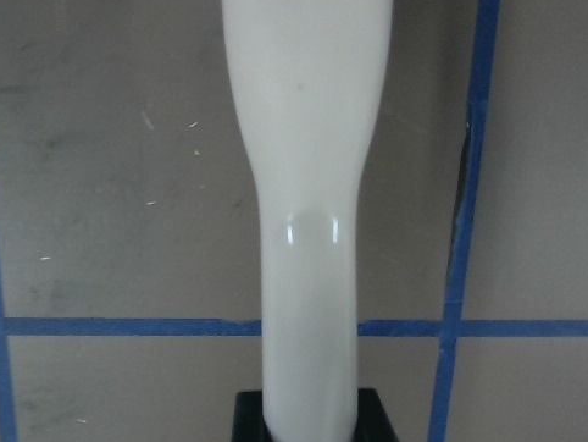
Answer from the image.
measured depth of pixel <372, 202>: 28.0 cm
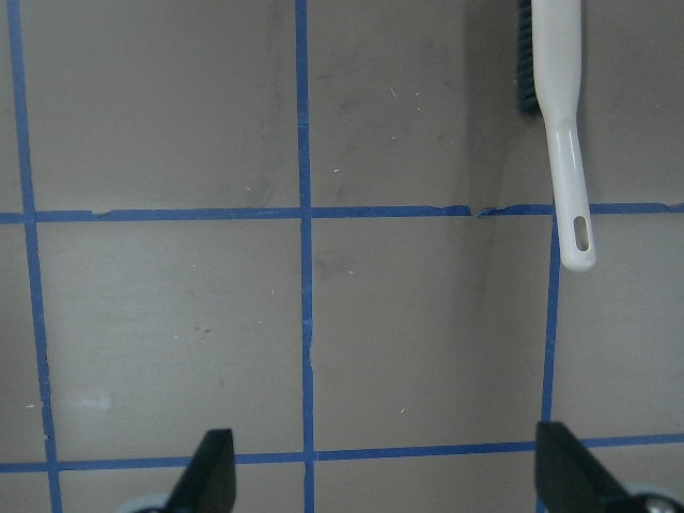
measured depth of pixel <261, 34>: 42.8 cm
